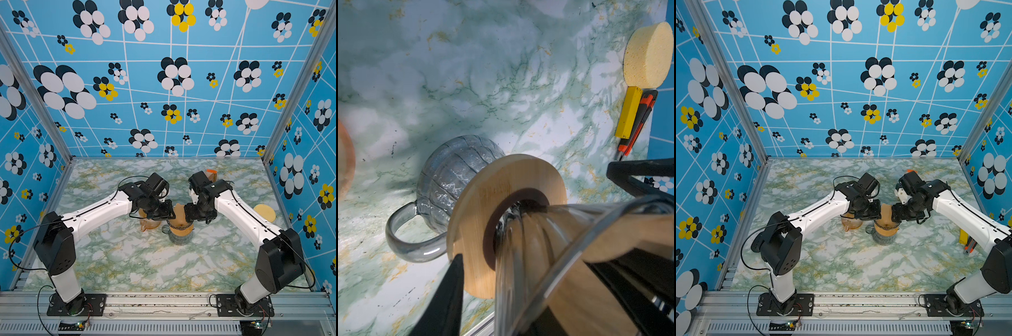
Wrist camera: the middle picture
What's the distance from the claw tips to the dripper at (508,180)?
Answer: 4.7 cm.
Vertically, in the gripper's view, how far is the mug at (456,171) from the jaws' center line?
Answer: Up 0.2 cm.
Would the gripper still be short of the mug at (456,171) after advancing 10 cm in the direction it points? Write 1 for yes and 0 for no.
Answer: 0
How far left or right of the fingertips is the mug at (456,171)?
Answer: Left 2.5 cm.
